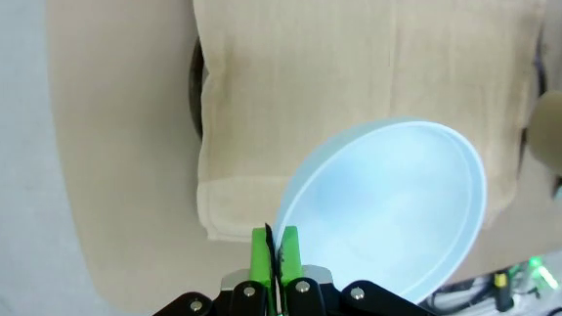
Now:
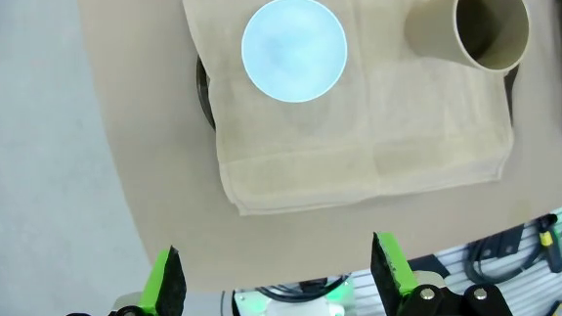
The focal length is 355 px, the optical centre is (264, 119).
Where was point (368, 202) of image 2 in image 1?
hidden
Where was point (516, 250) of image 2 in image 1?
[469, 287]
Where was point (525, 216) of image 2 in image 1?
[498, 264]
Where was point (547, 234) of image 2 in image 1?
[503, 276]
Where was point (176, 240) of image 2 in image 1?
[125, 253]
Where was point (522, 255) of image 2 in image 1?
[472, 291]
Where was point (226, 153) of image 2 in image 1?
[209, 167]
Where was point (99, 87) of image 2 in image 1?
[53, 53]
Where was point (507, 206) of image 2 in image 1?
[486, 255]
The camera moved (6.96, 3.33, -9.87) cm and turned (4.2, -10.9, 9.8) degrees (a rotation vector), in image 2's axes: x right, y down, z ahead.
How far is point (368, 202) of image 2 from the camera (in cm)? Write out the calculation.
Same point in image 1: hidden, so can't triangulate
Estimated depth: about 46.6 cm
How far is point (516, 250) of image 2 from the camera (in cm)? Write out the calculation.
Same point in image 1: (469, 287)
Lens distortion: too large to triangulate
Estimated depth: about 60.7 cm
